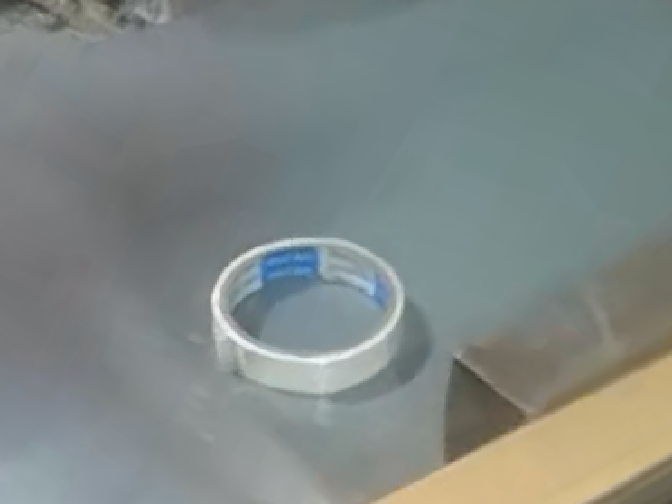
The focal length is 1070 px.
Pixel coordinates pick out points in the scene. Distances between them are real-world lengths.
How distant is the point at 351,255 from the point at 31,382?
162mm

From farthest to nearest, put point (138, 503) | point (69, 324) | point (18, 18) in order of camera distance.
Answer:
point (18, 18) > point (69, 324) > point (138, 503)

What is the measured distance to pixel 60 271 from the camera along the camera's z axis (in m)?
0.53

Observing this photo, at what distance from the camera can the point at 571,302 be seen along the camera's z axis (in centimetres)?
39.7

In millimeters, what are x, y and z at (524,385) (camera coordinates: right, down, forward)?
(64, 46, 366)

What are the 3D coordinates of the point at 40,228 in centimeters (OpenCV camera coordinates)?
(-15.4, -1.2, 55.7)

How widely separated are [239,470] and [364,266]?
0.428 ft

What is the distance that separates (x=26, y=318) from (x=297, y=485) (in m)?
0.16

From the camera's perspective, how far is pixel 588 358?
1.223 ft

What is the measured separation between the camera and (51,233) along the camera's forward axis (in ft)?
1.81

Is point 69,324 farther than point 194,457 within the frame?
Yes

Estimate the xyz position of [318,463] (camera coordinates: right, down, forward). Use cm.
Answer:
(-0.7, 8.7, 43.9)

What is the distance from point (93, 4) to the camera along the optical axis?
2.63 metres

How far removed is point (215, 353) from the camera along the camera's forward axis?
487 mm

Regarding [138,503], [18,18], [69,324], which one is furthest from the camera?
[18,18]

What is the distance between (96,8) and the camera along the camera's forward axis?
2638 mm

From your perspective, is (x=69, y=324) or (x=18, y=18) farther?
(x=18, y=18)

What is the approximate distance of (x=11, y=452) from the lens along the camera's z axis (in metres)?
0.44

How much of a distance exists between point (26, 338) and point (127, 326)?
4.7cm

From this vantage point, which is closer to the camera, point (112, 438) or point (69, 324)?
point (112, 438)

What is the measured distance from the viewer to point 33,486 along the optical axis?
1.402ft

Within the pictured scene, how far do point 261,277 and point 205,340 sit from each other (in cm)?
4.4

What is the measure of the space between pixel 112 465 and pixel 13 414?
0.05 m
